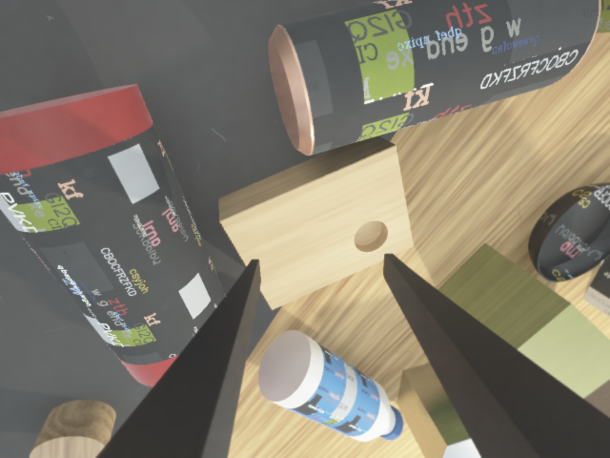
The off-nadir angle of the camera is 33°.
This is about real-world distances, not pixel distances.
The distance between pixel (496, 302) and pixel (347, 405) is 13.3 centimetres.
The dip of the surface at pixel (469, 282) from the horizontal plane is 90°.
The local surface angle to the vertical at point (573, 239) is 90°.
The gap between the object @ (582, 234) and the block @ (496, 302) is 0.8 centimetres.
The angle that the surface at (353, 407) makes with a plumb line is 61°.
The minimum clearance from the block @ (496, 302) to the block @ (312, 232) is 8.7 centimetres.
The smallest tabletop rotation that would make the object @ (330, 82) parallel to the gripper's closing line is 11°.
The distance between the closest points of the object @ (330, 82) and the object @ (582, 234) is 11.9 centimetres.
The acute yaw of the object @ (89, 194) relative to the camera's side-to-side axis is 80°.
